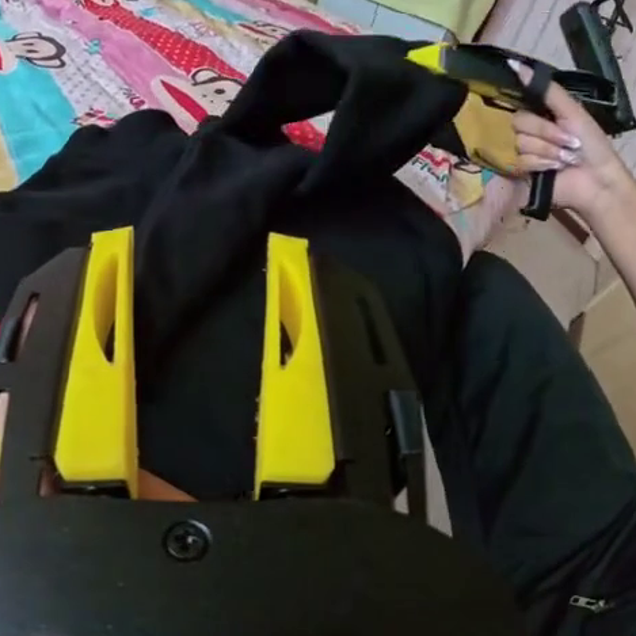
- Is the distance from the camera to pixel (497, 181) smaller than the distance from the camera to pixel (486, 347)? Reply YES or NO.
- NO
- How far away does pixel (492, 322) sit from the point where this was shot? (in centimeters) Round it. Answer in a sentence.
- That's 51 centimetres.
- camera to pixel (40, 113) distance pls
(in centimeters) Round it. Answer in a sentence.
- I'd say 37 centimetres.
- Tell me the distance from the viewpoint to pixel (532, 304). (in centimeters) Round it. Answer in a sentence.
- That's 51 centimetres.
